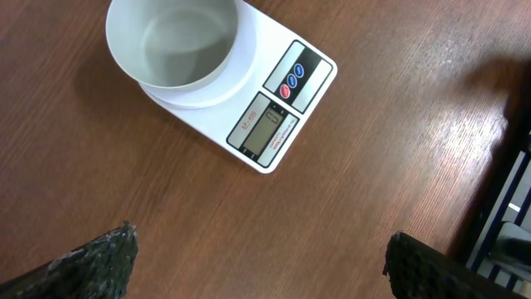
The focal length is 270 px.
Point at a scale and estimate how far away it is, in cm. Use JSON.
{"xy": [250, 110], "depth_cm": 29.6}
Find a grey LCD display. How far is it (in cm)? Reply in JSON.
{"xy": [271, 120], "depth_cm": 29.9}
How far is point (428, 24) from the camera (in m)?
0.33
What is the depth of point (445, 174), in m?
0.31
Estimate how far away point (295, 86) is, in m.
0.30
